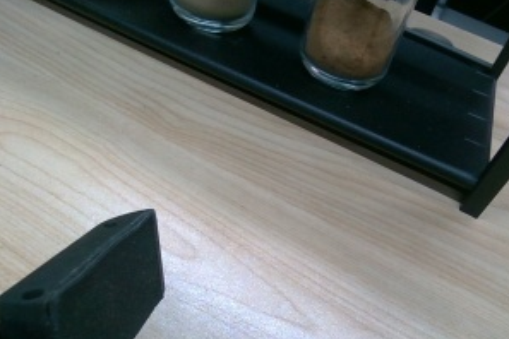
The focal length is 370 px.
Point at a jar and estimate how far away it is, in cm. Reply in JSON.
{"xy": [355, 26], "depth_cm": 20.6}
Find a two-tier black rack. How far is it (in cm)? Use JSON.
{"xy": [417, 120], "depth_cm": 23.1}
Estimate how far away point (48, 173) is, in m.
0.15
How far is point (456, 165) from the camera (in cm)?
20.0
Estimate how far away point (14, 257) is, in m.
0.12
